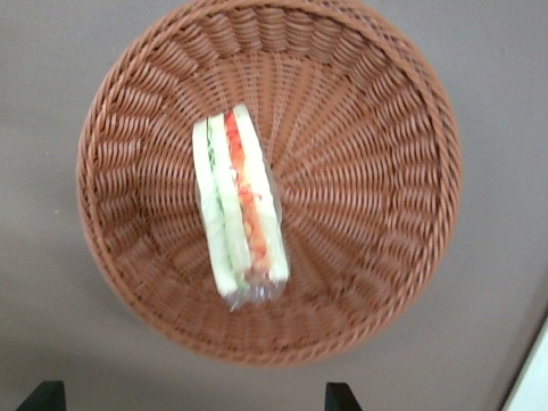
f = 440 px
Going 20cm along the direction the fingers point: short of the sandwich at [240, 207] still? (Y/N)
N.
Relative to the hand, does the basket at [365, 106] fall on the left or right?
Right.
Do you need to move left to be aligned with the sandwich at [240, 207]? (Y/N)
N.
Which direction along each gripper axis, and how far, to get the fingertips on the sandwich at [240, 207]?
0.019m to the right, 0.056m up, 0.145m forward.
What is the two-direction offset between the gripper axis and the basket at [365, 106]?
0.122m to the right, 0.132m up.
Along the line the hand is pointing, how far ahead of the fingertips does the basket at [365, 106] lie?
~0.216m.
